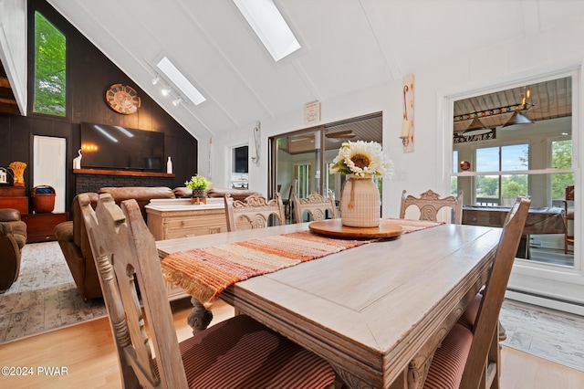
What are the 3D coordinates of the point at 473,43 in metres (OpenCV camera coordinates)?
(1.73, -1.44, 2.59)

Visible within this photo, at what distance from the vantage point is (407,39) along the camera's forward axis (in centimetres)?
283

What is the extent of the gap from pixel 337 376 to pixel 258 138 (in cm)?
477

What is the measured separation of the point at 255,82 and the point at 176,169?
395cm

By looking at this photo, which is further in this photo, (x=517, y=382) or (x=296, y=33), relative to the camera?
(x=296, y=33)

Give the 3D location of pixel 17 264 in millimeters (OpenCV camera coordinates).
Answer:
(-2530, 644, 2506)

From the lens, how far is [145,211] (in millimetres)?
2514

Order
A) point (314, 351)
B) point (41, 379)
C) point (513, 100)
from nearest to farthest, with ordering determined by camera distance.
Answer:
point (314, 351), point (41, 379), point (513, 100)

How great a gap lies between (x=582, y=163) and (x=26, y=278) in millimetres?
5355

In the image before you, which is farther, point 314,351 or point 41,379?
point 41,379

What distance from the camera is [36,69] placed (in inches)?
216

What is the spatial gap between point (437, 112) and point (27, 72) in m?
7.30

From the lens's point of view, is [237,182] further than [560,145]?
Yes

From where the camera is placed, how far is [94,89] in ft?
20.1

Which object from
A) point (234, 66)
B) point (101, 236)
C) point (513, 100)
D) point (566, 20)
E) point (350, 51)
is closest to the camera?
point (101, 236)

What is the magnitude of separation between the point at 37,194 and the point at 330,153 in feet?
18.4

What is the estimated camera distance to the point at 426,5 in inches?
99.4

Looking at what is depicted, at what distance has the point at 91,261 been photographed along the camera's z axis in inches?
83.0

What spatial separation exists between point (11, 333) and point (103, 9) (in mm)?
5385

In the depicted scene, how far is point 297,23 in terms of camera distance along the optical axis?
3.25m

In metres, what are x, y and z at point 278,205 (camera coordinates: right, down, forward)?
(-0.09, 0.08, 1.81)

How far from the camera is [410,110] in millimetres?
3045

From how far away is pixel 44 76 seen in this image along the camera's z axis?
5594mm
